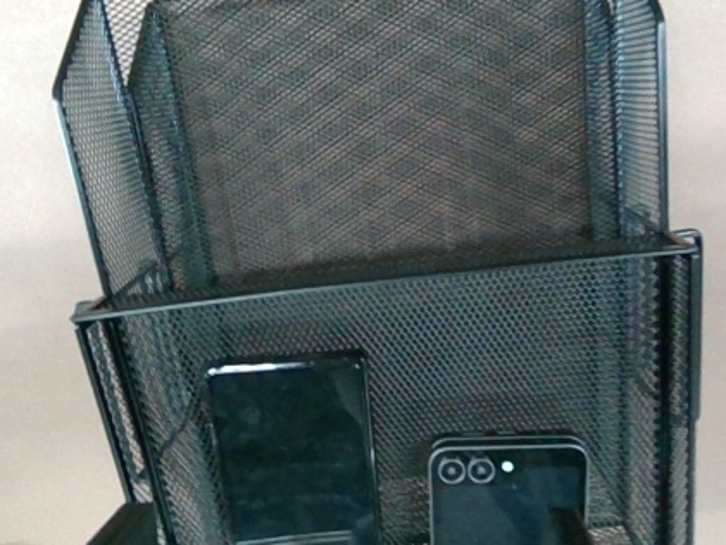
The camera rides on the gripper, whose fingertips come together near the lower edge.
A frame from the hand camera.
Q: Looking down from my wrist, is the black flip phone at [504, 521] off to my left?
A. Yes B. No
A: B. No
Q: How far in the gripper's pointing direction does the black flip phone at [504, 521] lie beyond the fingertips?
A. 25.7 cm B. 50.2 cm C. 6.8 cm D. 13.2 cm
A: D. 13.2 cm
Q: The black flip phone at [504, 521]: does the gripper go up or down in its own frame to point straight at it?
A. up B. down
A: B. down
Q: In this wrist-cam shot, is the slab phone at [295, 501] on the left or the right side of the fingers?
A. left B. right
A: A. left
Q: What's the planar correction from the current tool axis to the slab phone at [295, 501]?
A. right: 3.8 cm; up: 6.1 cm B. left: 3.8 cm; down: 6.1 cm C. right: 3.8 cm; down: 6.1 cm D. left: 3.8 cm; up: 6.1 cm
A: B. left: 3.8 cm; down: 6.1 cm
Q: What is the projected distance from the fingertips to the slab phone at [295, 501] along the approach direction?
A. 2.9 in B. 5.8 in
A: B. 5.8 in
